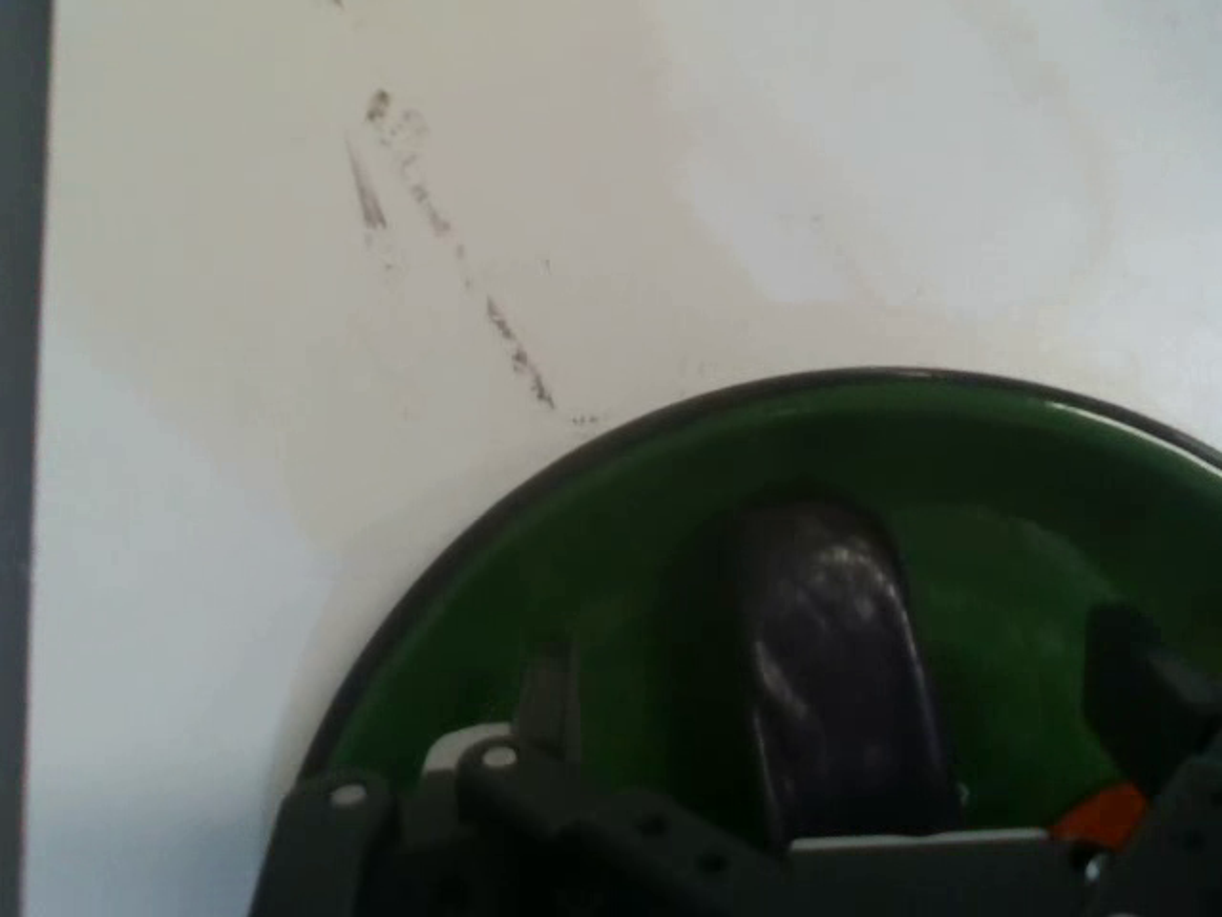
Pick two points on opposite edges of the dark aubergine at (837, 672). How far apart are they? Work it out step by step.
Real span ~ 2.9 cm
Edge pixels: (753, 695), (918, 652)
Apparent span = sqrt((918 - 753)**2 + (695 - 652)**2) = 171 px
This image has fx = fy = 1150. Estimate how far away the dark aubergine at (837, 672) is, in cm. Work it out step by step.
Distance = focal length * real span / apparent span = 1150 * 2.9 / 171 = 19.5 cm
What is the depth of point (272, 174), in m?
0.25
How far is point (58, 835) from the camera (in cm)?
23.5
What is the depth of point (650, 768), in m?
0.23
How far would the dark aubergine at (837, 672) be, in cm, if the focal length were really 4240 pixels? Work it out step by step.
Distance = focal length * real span / apparent span = 4240 * 2.9 / 171 = 71.9 cm
